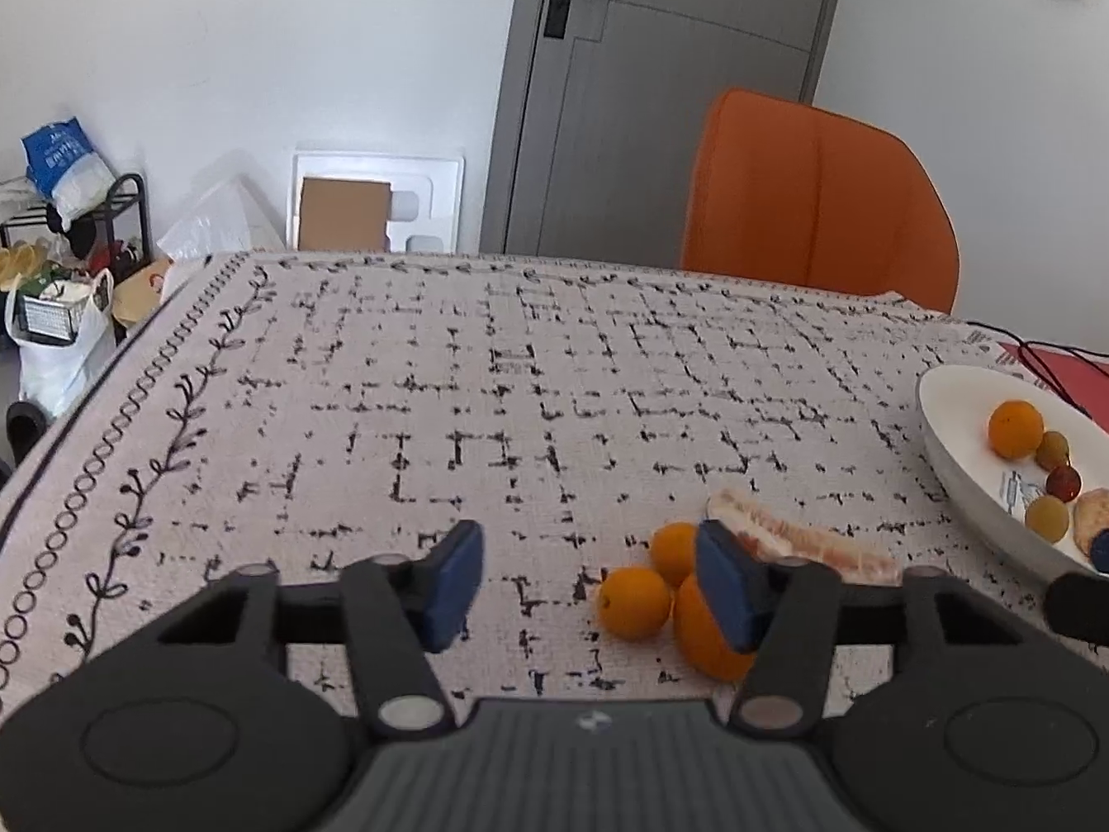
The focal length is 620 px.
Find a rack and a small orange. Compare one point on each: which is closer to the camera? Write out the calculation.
Rack: at (119, 202), depth: about 123.9 cm
Small orange: at (632, 594), depth: about 19.0 cm
Depths: 19.0 < 123.9
Closer to the camera: small orange
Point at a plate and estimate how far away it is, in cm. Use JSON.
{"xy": [950, 419], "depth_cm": 33.3}
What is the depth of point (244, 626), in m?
0.07
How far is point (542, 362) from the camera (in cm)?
33.5
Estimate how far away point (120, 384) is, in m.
0.25
